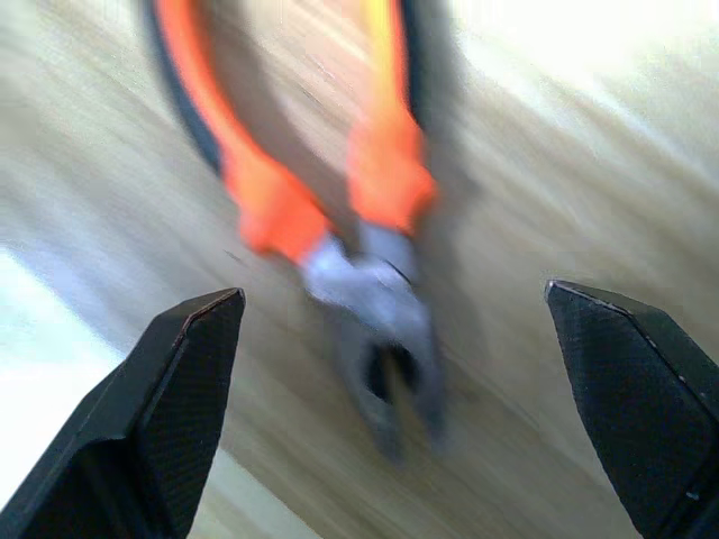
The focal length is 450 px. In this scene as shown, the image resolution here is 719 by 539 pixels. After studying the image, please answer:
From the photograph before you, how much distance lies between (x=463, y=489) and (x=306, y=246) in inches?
2.70

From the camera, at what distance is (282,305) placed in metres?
0.109

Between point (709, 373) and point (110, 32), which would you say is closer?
point (709, 373)

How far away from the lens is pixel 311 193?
10.5 cm

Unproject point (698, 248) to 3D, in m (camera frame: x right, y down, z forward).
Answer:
(0.082, -0.004, 0.103)

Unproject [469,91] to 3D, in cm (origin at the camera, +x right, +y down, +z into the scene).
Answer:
(2.9, -4.3, 10.9)

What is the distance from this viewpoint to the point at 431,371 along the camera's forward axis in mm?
100

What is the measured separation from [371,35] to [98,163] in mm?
79

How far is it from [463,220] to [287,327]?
50mm

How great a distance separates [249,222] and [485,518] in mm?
89

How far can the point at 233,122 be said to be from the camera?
10.7 cm

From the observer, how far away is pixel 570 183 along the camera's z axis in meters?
0.108

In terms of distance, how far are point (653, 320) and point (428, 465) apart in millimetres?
60

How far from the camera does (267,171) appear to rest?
10.1 centimetres

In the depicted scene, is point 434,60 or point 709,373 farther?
point 434,60

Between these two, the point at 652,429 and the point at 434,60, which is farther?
the point at 434,60

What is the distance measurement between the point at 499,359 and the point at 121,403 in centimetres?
8.1

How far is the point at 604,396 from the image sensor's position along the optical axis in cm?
7.9

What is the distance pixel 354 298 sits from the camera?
0.325 ft

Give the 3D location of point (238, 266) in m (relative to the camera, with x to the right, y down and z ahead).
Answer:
(-0.029, 0.000, 0.111)

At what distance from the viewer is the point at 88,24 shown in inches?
4.72
